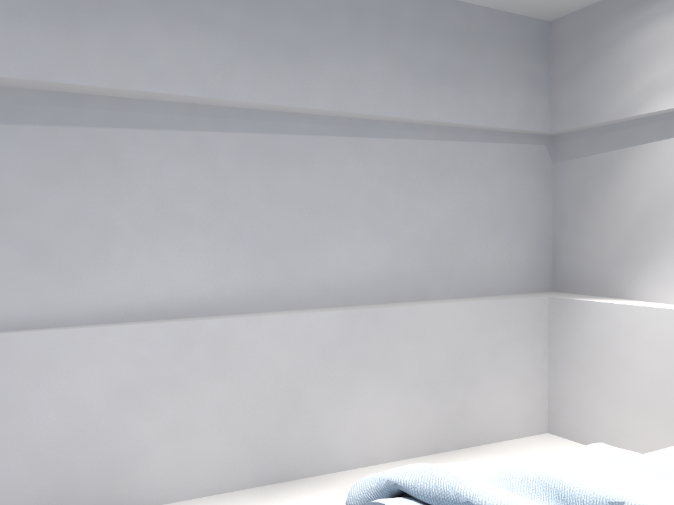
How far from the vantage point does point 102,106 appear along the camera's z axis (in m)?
2.79

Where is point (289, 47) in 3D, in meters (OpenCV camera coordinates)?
(-0.25, -1.08, 3.06)

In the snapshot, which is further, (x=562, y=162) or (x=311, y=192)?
(x=562, y=162)

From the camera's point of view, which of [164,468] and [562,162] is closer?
[164,468]

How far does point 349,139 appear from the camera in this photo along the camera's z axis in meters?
3.39

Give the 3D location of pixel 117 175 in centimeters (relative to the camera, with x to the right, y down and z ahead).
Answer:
(-107, -38, 283)

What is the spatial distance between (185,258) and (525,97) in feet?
8.02

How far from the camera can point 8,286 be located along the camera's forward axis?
2.64 m

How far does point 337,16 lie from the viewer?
3.19m

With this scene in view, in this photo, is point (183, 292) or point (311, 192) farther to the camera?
point (311, 192)

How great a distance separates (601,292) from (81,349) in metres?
3.09

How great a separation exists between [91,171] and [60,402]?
108 cm

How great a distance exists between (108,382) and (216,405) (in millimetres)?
536

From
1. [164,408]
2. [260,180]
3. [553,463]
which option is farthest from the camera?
[260,180]

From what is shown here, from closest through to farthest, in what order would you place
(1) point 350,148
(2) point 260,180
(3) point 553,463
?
1. (3) point 553,463
2. (2) point 260,180
3. (1) point 350,148

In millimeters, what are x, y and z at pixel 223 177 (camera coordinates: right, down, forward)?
(-596, -392, 3064)

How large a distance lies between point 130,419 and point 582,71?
336 cm

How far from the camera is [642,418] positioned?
3.30 m

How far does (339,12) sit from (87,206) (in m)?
1.68

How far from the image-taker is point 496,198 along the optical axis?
389 cm

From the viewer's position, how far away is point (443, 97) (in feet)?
11.6

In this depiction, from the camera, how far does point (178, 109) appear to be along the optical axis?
116 inches

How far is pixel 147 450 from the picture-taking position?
2836mm
